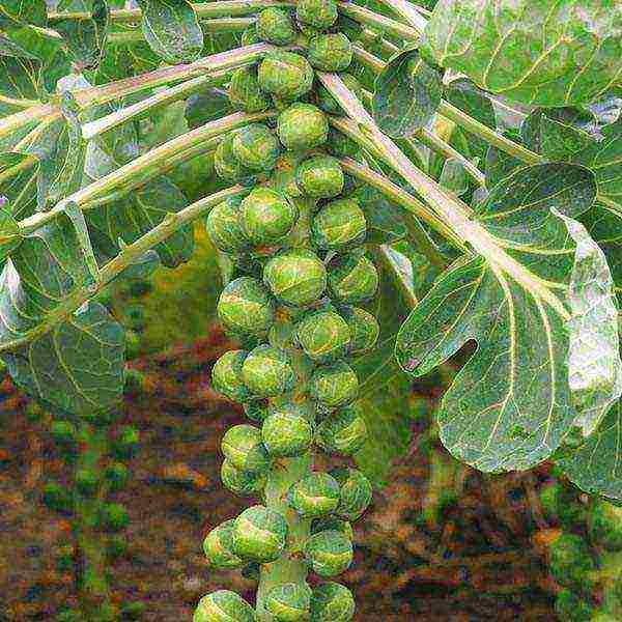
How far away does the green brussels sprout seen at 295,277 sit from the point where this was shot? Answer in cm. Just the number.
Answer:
90.1
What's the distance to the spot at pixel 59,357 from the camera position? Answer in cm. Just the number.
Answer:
113.7
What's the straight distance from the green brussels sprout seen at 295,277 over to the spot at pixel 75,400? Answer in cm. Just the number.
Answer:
30.5
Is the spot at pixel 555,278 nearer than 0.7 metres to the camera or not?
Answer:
no
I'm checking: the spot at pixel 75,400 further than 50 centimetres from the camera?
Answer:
yes
